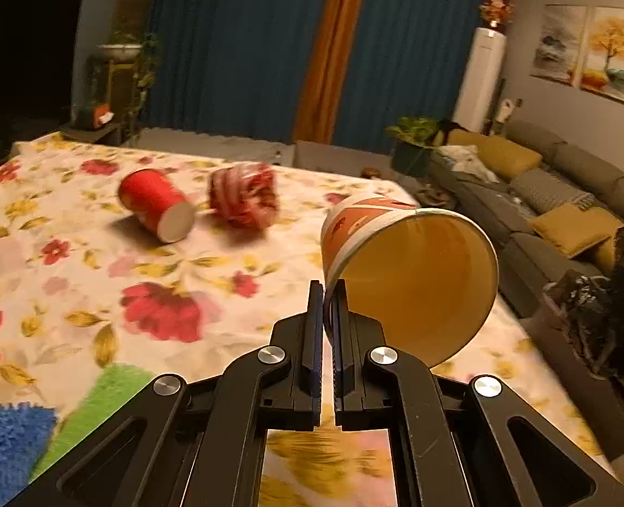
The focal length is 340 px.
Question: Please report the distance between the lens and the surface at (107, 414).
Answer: 15.8 centimeters

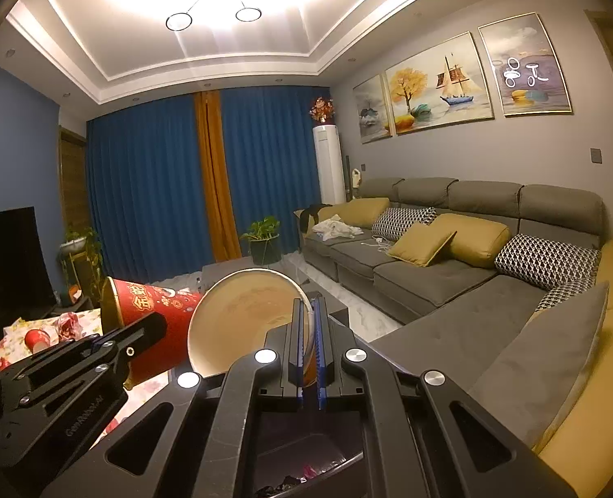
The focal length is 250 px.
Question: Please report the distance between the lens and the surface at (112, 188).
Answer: 248.3 centimeters

